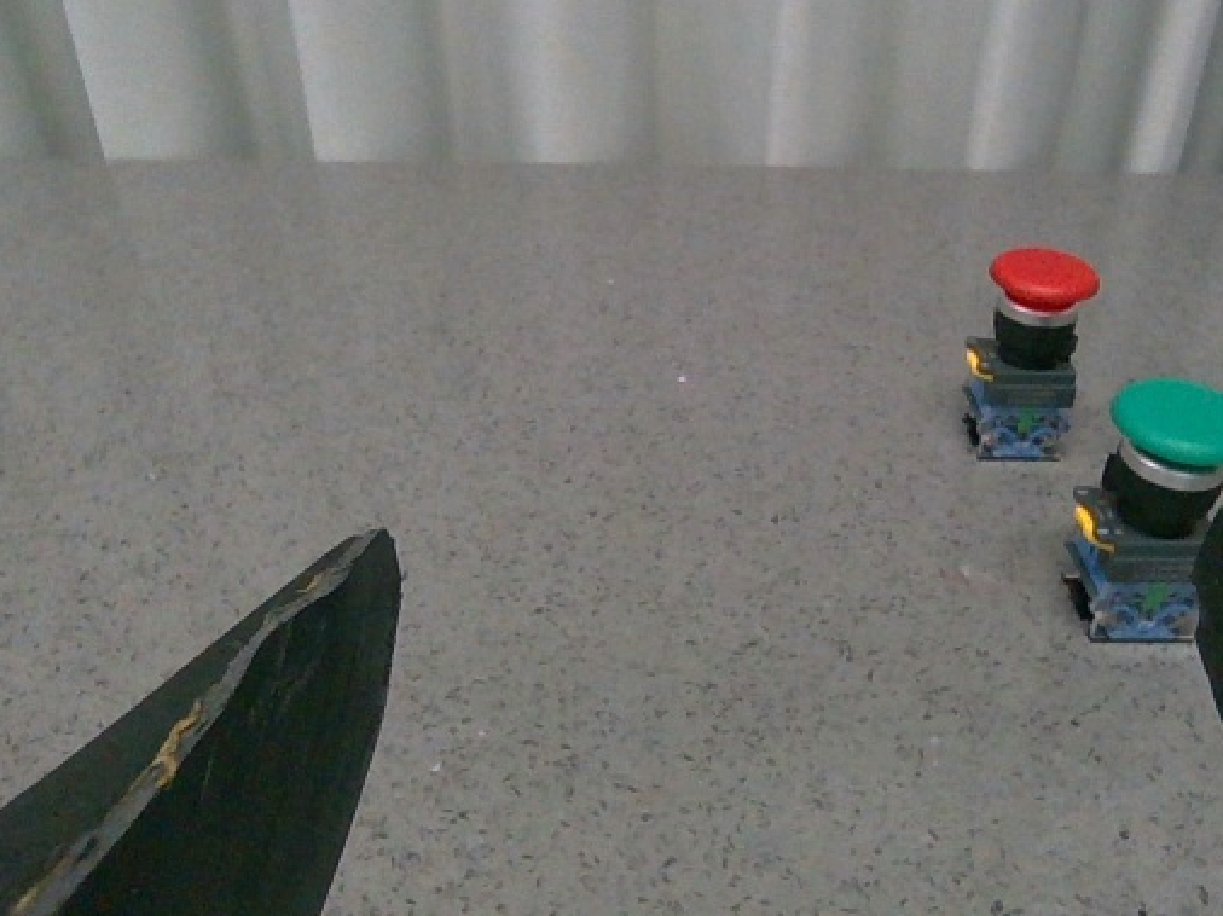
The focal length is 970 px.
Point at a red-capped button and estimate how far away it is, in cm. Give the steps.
Position in the image: (1040, 276)
Edge pixels: (994, 279), (1098, 279)
Apparent size = 1098 − 994 = 104 px
Real size ≈ 3.6 cm
Distance = focal length × real size / apparent size = 970 × 3.6 / 104 = 33.6 cm
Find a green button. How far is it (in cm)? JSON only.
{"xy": [1180, 421], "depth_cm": 26.6}
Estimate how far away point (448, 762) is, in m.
0.253
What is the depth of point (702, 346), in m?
0.452
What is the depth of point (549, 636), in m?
0.292
